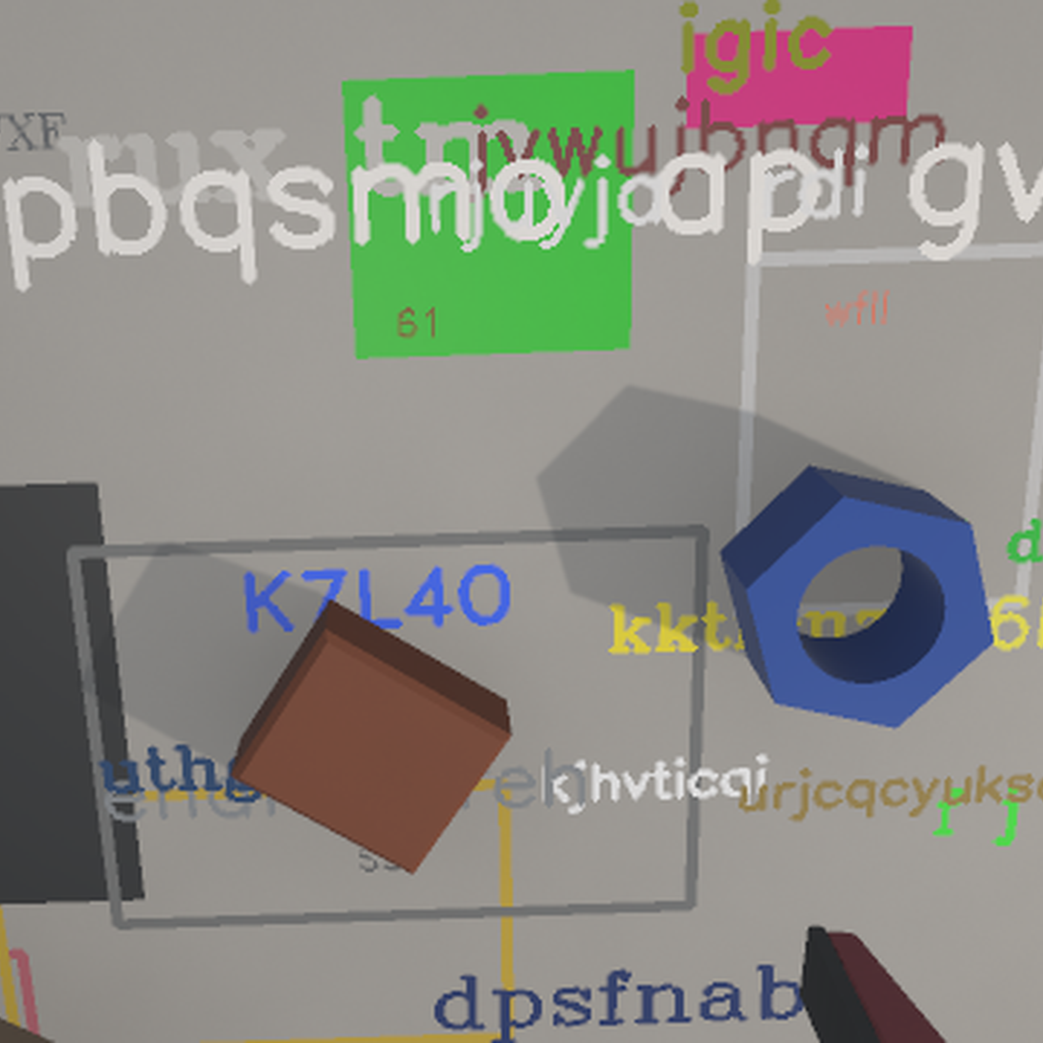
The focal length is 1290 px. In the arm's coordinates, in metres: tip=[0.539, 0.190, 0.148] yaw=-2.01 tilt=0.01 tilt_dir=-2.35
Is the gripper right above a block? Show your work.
Block: at (372, 737)
Spot straight below the gripper: (342, 696)
Error right in the picture ≈ 0.004 m
Error up in the picture ≈ -0.007 m
Picture right, in the arm's axes = (cos(yaw), sin(yaw)) = (cos(-2.01), sin(-2.01)) = (-0.425, -0.905)
Picture up, in the arm's axes = (-sin(yaw), cos(yaw)) = (0.905, -0.425)
Move = error right × picture right + error up × picture up = 0.004 × (-0.425, -0.905) + (-0.007) × (0.905, -0.425) = (-0.008, -0.001) m
New position = tip + move = (0.539, 0.190) + (-0.008, -0.001) = (0.531, 0.189) m
Distance to move = √((-0.008)² + (-0.001)²) = 0.008 m
Lined up (within 0.02 m)? 0.008 < 0.02, so yes
